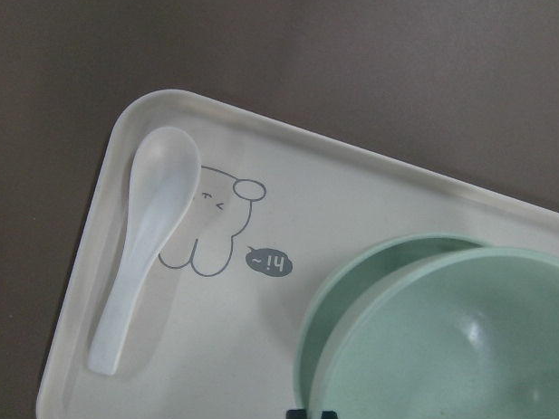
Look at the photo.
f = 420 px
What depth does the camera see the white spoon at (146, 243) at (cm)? Roughly 23.0 centimetres.
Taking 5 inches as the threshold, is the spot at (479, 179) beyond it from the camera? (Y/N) Y.
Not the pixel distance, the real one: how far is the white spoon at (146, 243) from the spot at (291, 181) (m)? 0.089 metres
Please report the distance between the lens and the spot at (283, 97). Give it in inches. It's about 9.6 inches away.
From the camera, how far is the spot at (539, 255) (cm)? The camera is 18.6 centimetres from the spot at (539, 255).
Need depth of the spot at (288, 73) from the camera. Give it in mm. Depth: 244 millimetres.
